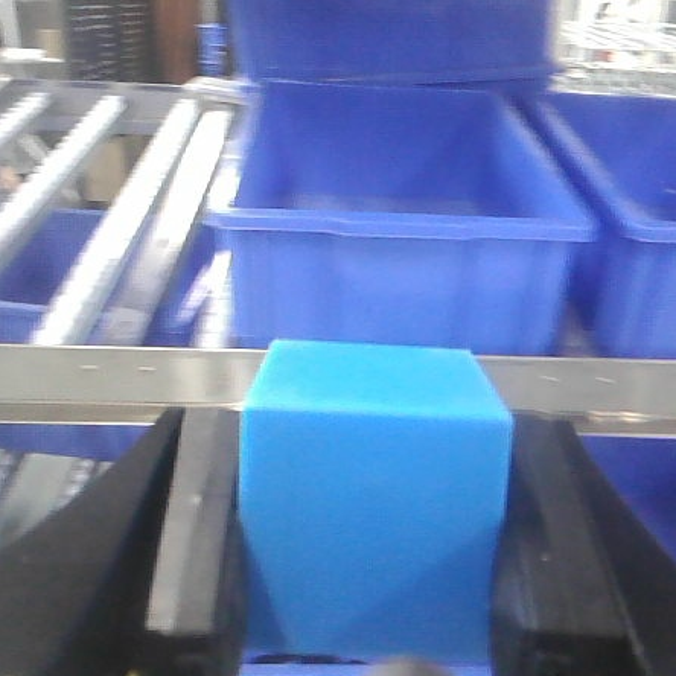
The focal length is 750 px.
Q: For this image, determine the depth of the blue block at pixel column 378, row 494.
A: 4.0 inches
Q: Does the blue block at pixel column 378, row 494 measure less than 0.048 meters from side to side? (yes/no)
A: yes
